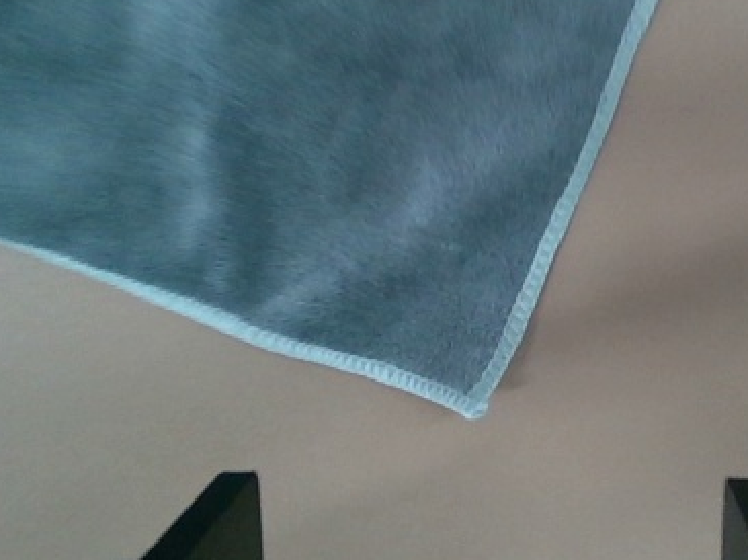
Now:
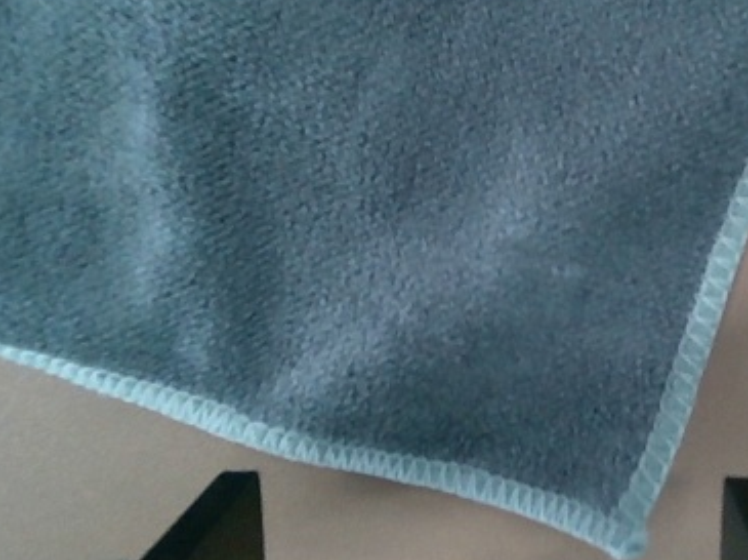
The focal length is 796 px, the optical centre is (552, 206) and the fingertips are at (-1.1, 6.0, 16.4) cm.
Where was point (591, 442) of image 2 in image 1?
[460, 352]
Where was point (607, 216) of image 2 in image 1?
[477, 216]
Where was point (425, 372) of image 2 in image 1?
[360, 302]
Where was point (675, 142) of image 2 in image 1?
[519, 176]
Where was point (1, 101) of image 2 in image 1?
[109, 118]
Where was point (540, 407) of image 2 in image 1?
[431, 328]
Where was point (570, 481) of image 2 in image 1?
[445, 375]
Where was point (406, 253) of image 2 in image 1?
[354, 229]
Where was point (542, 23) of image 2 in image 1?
[446, 98]
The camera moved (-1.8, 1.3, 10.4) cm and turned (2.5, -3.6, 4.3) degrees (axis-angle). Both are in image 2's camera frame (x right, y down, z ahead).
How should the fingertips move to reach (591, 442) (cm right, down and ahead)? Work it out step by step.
In image 1: (460, 352)
Lens distortion: small
Without the rotation = (460, 352) rotated by (-2.5, 3.6, -4.3) degrees = (522, 392)
Disparity in x = 522 - 591 = -69 px
Pixels from centre = 522 - 552 = -30 px
Depth = (focal length · move right - pixels from centre · move ahead) / disparity = (796 · (-1.8) - (-30) · 10.4) / (-69) = (-1432.8 - (-312)) / (-69) = -1120.8 / (-69) = 16.2 cm
Right of the camera = (x - centre x) · depth / focal length = (591 - 552) · 16.2 / 796 = 0.8 cm
Down from the camera = (y - centre y) · depth / focal length = (442 - 206) · 16.2 / 796 = 4.8 cm
From the fingertips = (right, down, depth) - fingertips = (0.8, 4.8, 16.2) - (-1.1, 6.0, 16.4) = (1.9, -1.2, -0.2) cm
Between the fingers? maybe
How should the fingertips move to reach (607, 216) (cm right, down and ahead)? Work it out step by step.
In image 1: (477, 216)
Lens distortion: small
Without the rotation = (477, 216) rotated by (-2.5, 3.6, -4.3) degrees = (529, 254)
Disparity in x = 529 - 607 = -78 px
Pixels from centre = 529 - 552 = -23 px
Depth = (focal length · move right - pixels from centre · move ahead) / disparity = (796 · (-1.8) - (-23) · 10.4) / (-78) = (-1432.8 - (-239.2)) / (-78) = -1193.6 / (-78) = 15.3 cm
Right of the camera = (x - centre x) · depth / focal length = (607 - 552) · 15.3 / 796 = 1.1 cm
Down from the camera = (y - centre y) · depth / focal length = (216 - 206) · 15.3 / 796 = 0.2 cm
From the fingertips = (right, down, depth) - fingertips = (1.1, 0.2, 15.3) - (-1.1, 6.0, 16.4) = (2.2, -5.8, -1.1) cm
Between the fingers? no
